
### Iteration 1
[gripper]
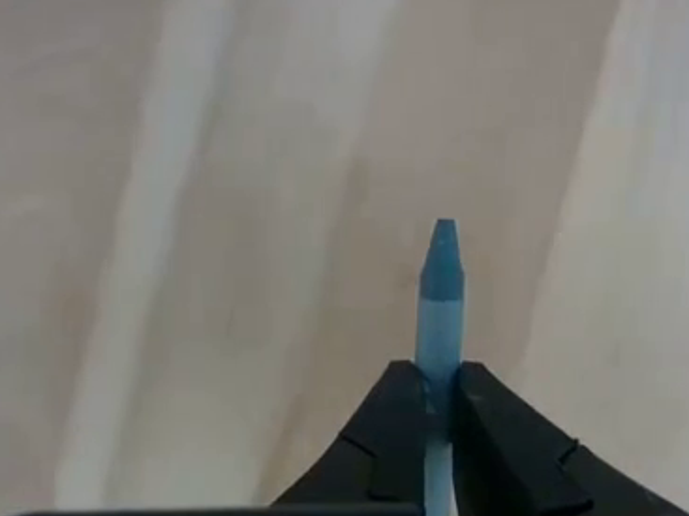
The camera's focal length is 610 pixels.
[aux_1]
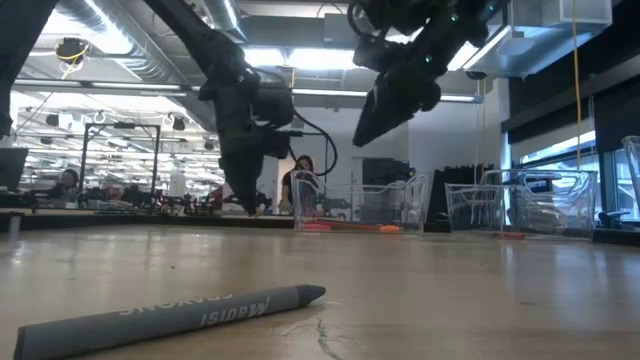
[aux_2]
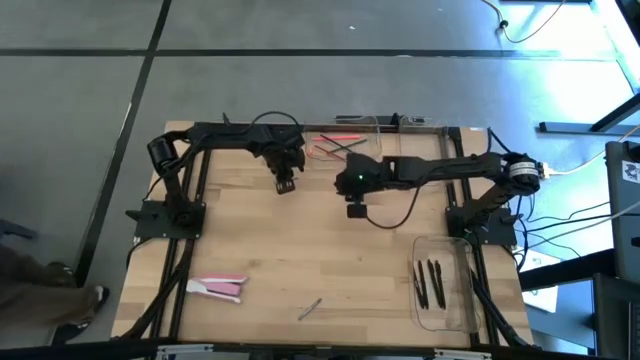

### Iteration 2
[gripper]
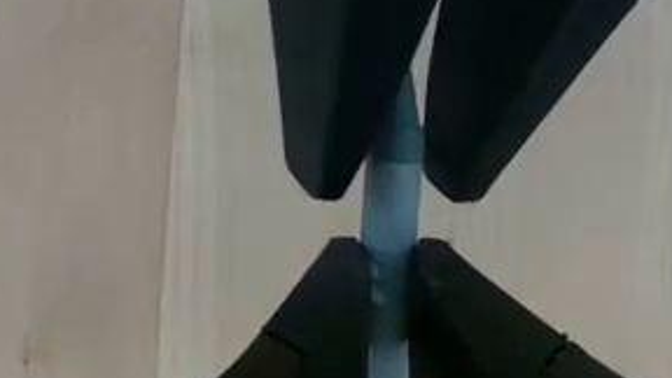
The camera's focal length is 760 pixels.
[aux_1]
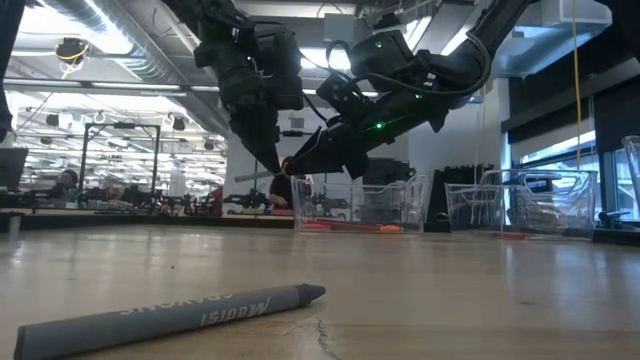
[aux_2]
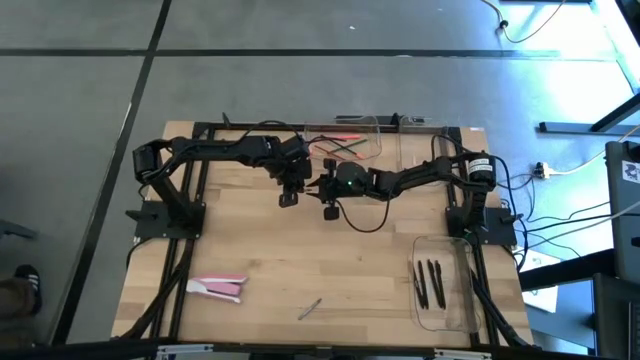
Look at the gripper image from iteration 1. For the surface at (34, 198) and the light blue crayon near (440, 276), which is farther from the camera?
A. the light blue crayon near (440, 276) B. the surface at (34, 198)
B. the surface at (34, 198)
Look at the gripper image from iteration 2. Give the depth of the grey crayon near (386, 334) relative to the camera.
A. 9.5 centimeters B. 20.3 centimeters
A. 9.5 centimeters
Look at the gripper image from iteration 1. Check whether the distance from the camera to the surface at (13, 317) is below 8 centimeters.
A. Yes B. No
B. No
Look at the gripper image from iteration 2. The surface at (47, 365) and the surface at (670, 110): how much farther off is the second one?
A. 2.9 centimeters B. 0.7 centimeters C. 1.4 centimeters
A. 2.9 centimeters
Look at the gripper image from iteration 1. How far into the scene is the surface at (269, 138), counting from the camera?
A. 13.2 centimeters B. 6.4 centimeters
A. 13.2 centimeters
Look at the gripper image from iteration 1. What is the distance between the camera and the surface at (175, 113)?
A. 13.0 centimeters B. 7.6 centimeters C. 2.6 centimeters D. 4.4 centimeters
A. 13.0 centimeters
